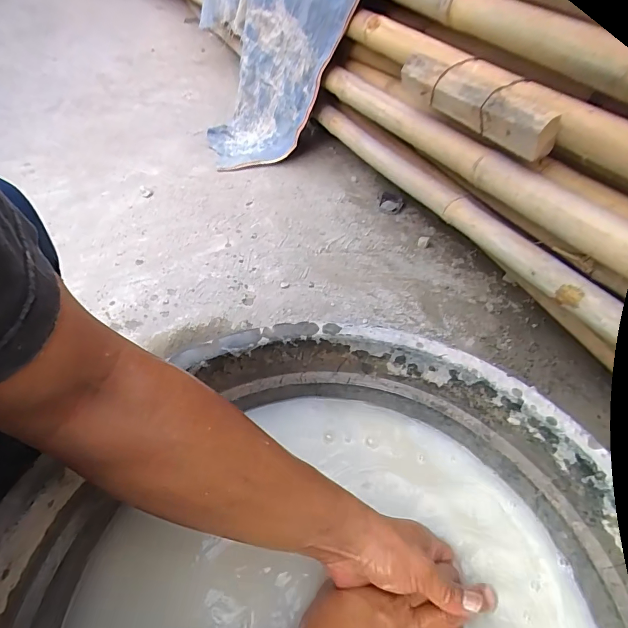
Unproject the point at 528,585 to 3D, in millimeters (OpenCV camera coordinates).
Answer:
(196, 247, 380)

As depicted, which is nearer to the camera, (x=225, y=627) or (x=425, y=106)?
(x=225, y=627)

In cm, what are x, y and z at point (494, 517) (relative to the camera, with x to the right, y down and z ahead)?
(18.0, 20.3, 41.8)

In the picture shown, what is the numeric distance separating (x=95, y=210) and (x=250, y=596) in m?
1.009

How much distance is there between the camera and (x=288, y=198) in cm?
106.0

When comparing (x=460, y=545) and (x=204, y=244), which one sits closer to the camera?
(x=460, y=545)

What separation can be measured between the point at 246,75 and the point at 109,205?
580 mm

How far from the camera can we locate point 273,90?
119.0 centimetres

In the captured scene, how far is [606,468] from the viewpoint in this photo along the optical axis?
35.1 centimetres

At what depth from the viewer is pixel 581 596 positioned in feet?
1.220

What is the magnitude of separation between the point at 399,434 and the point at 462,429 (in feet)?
0.221

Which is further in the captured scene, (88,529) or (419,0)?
(419,0)

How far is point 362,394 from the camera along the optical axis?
1.582 ft

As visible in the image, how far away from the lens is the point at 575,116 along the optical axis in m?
0.514

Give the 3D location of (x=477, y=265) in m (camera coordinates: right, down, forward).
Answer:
(0.358, -0.107, 0.913)

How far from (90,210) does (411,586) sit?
3.615 ft

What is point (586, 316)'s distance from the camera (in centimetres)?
55.8

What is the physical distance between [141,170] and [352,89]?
2.081ft

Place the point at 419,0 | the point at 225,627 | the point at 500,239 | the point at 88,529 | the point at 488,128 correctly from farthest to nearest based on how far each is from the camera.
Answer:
the point at 419,0 > the point at 500,239 > the point at 488,128 > the point at 88,529 > the point at 225,627

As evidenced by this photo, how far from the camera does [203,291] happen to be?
2.734ft

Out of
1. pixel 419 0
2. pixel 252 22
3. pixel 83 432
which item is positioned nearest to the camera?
pixel 83 432

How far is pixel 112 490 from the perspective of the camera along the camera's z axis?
28.0cm

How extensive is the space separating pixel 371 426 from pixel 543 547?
19.5 cm
